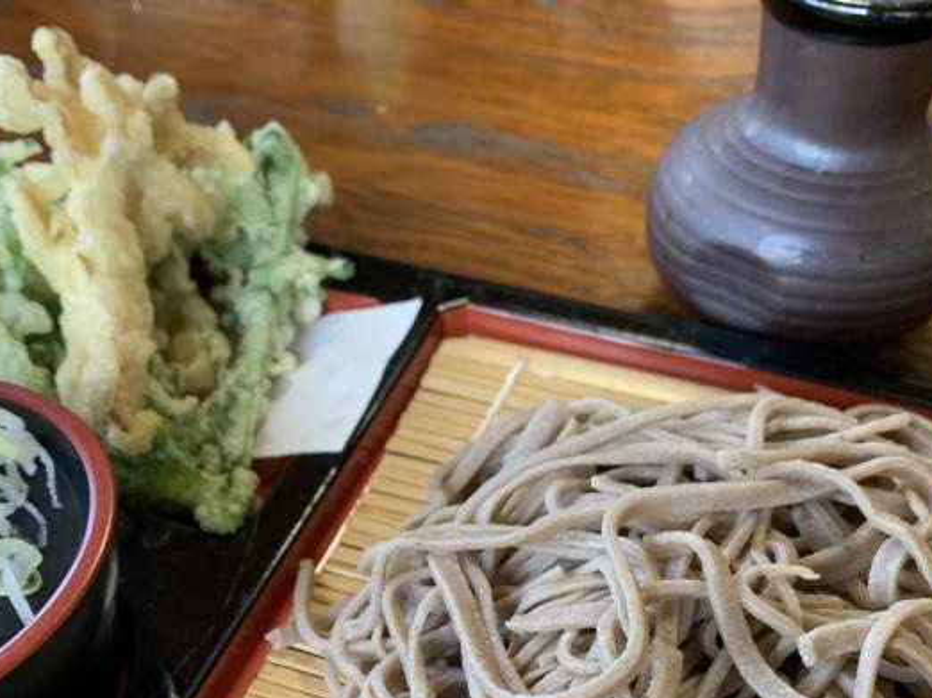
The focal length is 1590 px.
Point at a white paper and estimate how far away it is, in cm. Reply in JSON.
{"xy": [332, 379], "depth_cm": 43.4}
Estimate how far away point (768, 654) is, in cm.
32.2
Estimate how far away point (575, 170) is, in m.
0.518
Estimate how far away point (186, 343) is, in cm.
43.3
